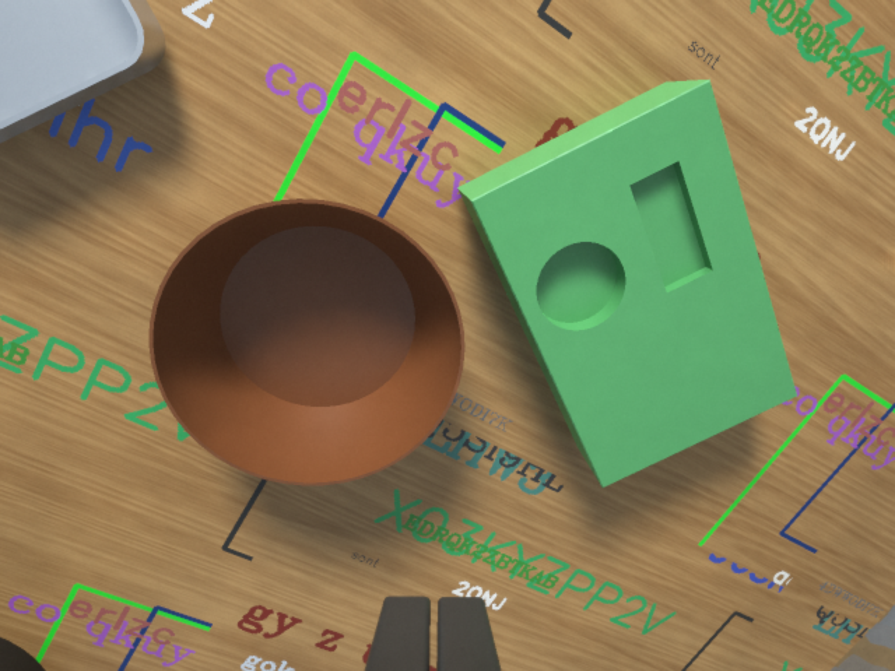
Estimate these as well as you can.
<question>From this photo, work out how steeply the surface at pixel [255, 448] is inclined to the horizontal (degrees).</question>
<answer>71</answer>
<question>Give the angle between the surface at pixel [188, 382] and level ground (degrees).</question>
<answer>70</answer>
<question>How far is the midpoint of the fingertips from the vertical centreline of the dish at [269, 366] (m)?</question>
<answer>0.029</answer>
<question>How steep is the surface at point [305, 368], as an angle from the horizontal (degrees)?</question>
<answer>0</answer>
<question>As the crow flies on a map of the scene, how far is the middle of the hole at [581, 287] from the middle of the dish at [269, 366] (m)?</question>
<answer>0.097</answer>
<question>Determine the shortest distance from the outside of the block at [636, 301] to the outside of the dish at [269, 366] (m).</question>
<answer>0.020</answer>
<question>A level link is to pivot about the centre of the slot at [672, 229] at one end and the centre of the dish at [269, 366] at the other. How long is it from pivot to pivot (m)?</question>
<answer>0.132</answer>
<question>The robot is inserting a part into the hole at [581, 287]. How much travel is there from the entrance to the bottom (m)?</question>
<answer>0.008</answer>
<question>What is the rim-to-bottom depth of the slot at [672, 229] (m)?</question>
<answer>0.005</answer>
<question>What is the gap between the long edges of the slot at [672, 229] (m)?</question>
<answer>0.018</answer>
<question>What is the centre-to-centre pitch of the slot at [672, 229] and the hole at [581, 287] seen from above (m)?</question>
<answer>0.037</answer>
